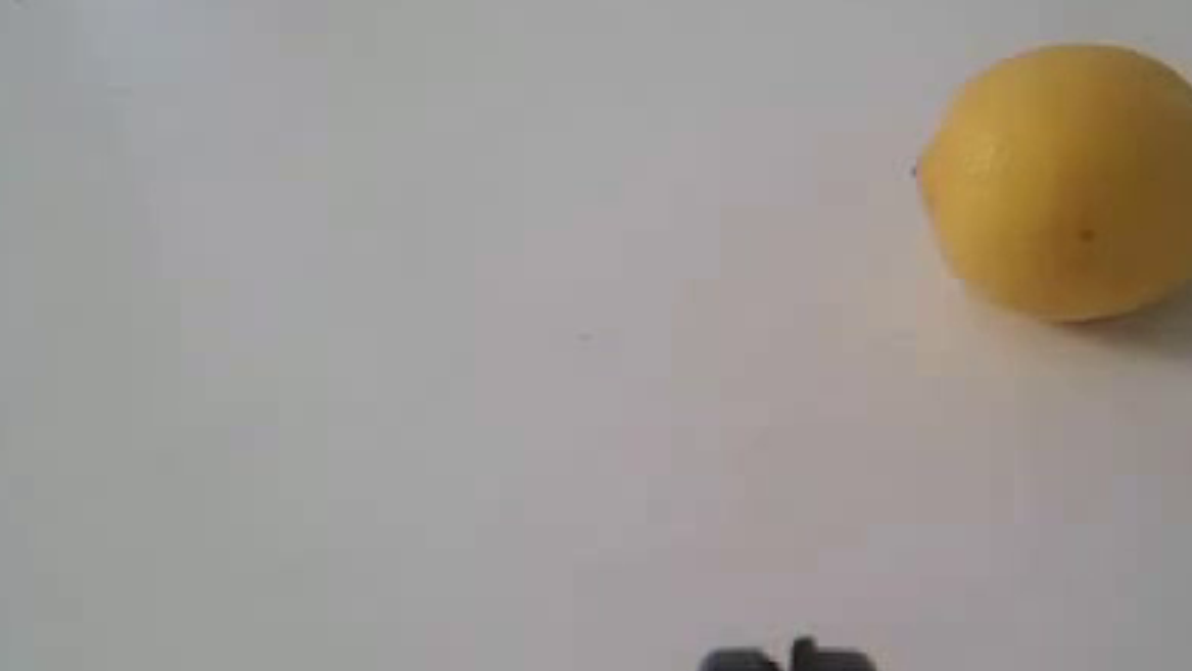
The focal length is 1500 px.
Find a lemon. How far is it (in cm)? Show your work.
Location: (1077, 185)
Endpoints: (1033, 51), (1131, 312)
Size in the image = √((1131 - 1033)² + (312 - 51)²) = 279 px
Actual size ≈ 5.5 cm
Depth = focal length · actual size / size in the image = 1500 · 5.5 / 279 = 29.6 cm
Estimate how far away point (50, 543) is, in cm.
28.6
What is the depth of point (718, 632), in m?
0.27
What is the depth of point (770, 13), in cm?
41.4
